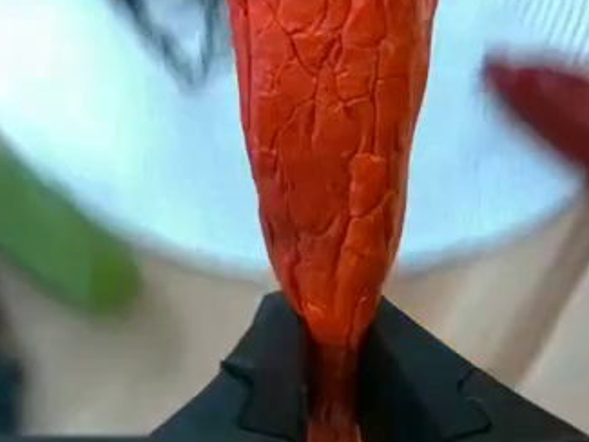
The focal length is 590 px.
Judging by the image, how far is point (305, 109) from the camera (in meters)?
0.080

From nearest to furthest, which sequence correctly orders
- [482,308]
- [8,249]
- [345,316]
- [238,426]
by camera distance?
[238,426] → [345,316] → [8,249] → [482,308]

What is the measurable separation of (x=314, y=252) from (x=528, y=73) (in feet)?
0.737

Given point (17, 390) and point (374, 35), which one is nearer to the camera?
point (374, 35)

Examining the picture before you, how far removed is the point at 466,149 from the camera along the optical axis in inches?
10.69

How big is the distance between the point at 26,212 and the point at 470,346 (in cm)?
19.1

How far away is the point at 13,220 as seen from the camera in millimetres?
223

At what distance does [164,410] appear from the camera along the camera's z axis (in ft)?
0.797

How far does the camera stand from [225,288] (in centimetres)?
25.4

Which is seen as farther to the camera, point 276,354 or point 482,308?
point 482,308

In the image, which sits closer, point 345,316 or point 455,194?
point 345,316

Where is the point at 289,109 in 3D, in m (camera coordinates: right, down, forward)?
(-0.001, -0.015, 0.080)

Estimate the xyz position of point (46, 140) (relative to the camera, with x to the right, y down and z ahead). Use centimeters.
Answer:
(-11.1, -3.6, 26.1)

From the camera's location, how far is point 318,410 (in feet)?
0.297

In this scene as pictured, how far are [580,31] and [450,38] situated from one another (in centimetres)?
6.6

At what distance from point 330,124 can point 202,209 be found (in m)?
0.185

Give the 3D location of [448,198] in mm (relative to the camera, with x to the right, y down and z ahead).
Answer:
(70, -10, 267)

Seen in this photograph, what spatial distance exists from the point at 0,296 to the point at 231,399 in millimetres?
216

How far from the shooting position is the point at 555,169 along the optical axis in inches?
10.72

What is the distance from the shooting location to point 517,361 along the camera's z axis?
25.5cm

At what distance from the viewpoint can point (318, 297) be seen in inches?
3.39

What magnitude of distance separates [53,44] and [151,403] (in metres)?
0.168

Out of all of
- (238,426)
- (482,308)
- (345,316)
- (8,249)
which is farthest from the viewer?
(482,308)
